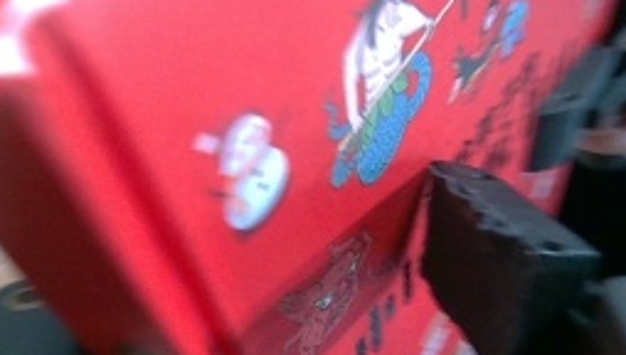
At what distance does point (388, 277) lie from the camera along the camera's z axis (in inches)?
4.88

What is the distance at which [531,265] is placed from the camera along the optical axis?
0.074m

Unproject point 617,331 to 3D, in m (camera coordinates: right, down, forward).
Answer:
(0.036, 0.018, 0.068)

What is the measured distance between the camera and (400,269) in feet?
0.420

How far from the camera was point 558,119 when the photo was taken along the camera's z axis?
0.183m

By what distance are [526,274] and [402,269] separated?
0.057 meters

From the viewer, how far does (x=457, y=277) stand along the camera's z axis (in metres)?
0.094

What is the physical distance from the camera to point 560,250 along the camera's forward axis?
0.076 m

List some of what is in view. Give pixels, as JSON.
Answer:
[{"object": "cover", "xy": [321, 109]}]

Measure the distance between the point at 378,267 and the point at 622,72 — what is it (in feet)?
0.446

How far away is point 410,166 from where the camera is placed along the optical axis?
0.102 meters

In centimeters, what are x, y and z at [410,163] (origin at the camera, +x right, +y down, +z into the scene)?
(1.8, -0.2, 10.2)

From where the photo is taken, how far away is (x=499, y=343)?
0.081m
